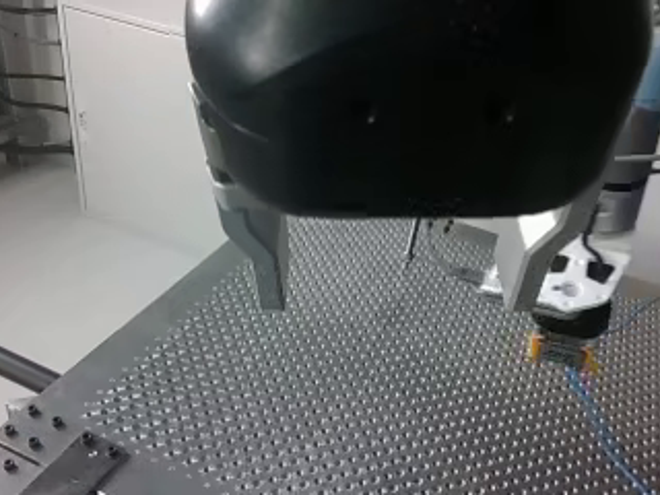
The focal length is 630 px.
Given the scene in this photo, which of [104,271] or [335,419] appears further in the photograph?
[104,271]

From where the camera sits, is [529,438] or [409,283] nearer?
[529,438]

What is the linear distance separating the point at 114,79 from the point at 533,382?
5.126ft

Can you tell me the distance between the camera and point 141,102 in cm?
188.2

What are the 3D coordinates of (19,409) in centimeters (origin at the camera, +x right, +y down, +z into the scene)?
(-31.5, 16.5, 64.5)

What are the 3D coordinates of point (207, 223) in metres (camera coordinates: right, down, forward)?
(-0.387, -0.074, 1.995)

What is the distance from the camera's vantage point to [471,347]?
81.5 cm

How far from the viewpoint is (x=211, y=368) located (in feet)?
2.378

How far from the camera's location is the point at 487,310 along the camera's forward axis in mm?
891

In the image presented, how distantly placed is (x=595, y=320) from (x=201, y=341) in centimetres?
44.5

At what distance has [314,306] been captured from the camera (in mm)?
848

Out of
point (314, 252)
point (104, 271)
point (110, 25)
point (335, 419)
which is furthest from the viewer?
point (104, 271)

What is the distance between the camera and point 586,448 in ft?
2.274

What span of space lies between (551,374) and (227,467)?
42.7 centimetres

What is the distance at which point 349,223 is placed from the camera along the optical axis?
1.045m

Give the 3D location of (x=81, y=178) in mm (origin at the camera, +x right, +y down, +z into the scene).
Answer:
(-829, -230, 2135)

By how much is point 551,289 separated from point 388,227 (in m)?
0.541

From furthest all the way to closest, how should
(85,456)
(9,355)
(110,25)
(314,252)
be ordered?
1. (110,25)
2. (314,252)
3. (9,355)
4. (85,456)

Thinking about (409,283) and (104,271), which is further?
(104,271)

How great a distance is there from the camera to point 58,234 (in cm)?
212.6

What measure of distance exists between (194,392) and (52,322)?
1253 millimetres

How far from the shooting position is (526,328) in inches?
34.05

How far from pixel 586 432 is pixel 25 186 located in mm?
2200
